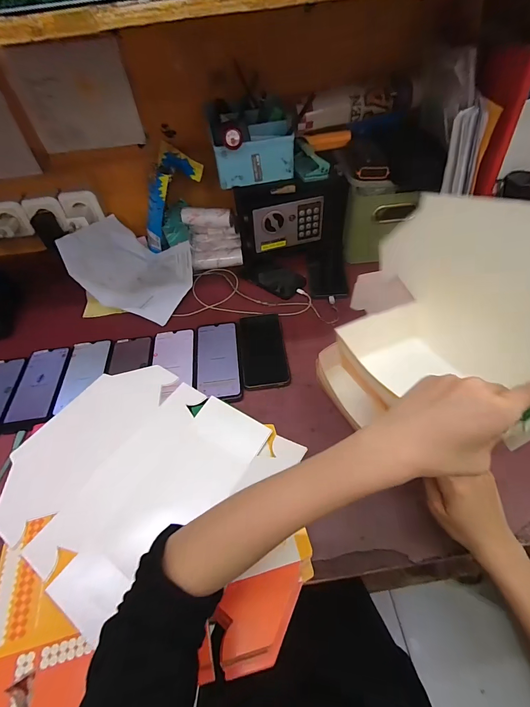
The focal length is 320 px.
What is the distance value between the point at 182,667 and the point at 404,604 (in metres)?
1.09

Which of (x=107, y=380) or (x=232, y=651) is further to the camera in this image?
(x=107, y=380)

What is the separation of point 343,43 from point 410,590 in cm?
146.1

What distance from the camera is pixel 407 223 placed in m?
0.36

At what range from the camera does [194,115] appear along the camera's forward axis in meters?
0.67

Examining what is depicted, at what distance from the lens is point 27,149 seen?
658 mm

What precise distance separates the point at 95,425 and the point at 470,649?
1.18 metres

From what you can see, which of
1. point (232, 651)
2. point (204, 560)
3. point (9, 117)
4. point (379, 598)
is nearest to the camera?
point (204, 560)

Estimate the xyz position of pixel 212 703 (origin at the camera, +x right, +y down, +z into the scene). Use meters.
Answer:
(-0.069, 0.459, 0.420)

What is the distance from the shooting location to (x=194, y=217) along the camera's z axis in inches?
27.94

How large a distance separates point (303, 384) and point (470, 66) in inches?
19.85

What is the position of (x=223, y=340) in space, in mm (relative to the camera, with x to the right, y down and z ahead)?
(-77, -23, 594)

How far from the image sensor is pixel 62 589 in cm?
35.3

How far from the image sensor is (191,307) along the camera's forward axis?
2.181 ft

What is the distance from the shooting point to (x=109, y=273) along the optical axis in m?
0.69

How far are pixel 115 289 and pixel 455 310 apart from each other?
617mm

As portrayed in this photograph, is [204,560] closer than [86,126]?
Yes

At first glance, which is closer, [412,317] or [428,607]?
[412,317]

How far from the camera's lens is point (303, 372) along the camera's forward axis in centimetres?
54.6

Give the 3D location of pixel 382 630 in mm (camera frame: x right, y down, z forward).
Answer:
(185, 434, 503)

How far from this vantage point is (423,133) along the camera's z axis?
68.7cm

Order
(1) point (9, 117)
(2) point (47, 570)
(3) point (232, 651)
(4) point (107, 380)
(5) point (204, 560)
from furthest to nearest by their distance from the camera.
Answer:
1. (1) point (9, 117)
2. (4) point (107, 380)
3. (2) point (47, 570)
4. (3) point (232, 651)
5. (5) point (204, 560)

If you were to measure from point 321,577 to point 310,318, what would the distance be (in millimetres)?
406
